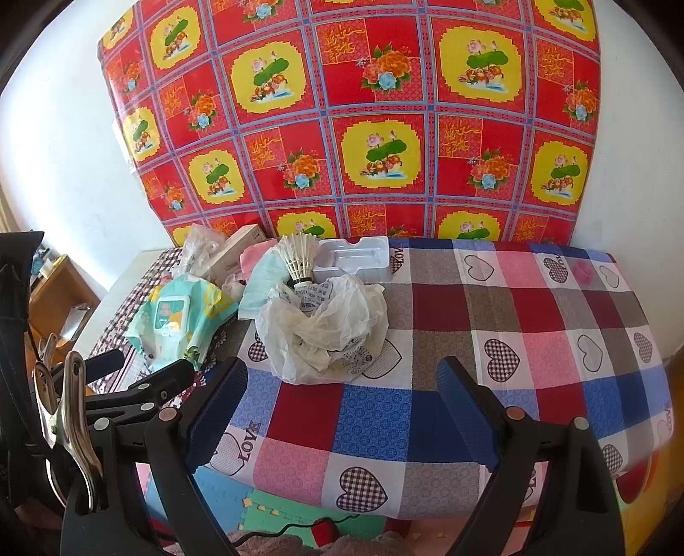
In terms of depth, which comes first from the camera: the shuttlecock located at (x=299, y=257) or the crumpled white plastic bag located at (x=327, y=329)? That's the crumpled white plastic bag.
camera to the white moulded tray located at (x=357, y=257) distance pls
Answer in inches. It's 16.4 in away.
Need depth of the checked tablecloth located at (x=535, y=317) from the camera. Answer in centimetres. The depth is 28.3 cm.
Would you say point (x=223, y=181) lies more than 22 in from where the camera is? No
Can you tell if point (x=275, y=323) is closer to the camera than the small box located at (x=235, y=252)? Yes
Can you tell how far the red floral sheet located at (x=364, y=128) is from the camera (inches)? 12.6 in from the camera.
